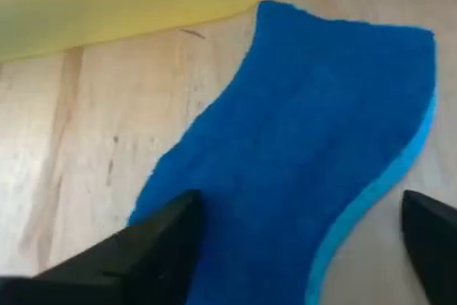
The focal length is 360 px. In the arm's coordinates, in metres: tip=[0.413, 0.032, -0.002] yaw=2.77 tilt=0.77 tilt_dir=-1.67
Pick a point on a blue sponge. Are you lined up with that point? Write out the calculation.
Blue sponge: at (287, 151)
Going straight down, the gripper lands at: (301, 204)
Error right in the picture ≈ -0.001 m
Error up in the picture ≈ 0.011 m
Picture right, in the arm's axes = (cos(yaw), sin(yaw)) = (cos(2.77), sin(2.77)) = (-0.932, 0.363)
Picture up, in the arm's axes = (-sin(yaw), cos(yaw)) = (-0.363, -0.932)
Move = error right × picture right + error up × picture up = -0.001 × (-0.932, 0.363) + 0.011 × (-0.363, -0.932) = (-0.003, -0.011) m
New position = tip + move = (0.413, 0.032) + (-0.003, -0.011) = (0.410, 0.021) m
Length of the move = √((-0.003)² + (-0.011)²) = 0.011 m
Lined up (within 0.02 m)? 0.011 < 0.02, so yes
